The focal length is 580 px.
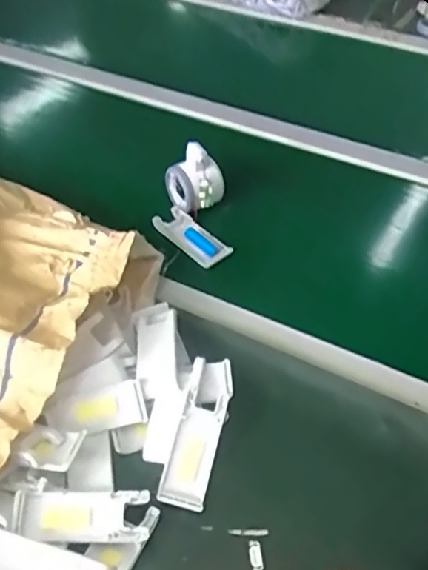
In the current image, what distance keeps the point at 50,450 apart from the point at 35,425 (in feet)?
0.08

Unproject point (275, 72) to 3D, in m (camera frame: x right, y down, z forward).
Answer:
(0.127, -0.435, 1.255)

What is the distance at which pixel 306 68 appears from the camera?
1253 mm

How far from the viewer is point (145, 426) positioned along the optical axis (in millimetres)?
517

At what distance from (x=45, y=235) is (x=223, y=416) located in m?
0.26

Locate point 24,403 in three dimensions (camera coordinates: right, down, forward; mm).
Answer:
(-164, 103, 495)

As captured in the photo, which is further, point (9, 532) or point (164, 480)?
point (164, 480)

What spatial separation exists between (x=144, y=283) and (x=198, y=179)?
157mm

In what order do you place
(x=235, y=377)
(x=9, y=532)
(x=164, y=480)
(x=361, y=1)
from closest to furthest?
1. (x=9, y=532)
2. (x=164, y=480)
3. (x=235, y=377)
4. (x=361, y=1)

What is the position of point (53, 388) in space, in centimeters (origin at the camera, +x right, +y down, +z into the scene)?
(-13.9, 9.0, 49.8)

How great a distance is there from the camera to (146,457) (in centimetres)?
50.5

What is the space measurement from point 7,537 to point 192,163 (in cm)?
46.3

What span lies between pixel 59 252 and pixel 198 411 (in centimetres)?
21.6

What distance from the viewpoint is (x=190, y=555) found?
45.1 centimetres

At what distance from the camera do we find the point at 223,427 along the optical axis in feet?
1.67

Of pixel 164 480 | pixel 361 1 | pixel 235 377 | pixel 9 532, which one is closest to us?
pixel 9 532

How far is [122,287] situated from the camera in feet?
2.03

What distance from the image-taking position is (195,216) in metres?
0.73

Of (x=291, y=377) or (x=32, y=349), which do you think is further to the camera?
(x=291, y=377)

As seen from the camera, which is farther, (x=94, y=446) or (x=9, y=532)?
(x=94, y=446)

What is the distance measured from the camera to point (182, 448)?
0.49 meters

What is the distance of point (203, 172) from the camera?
0.71 m

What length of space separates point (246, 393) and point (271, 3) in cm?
86.0
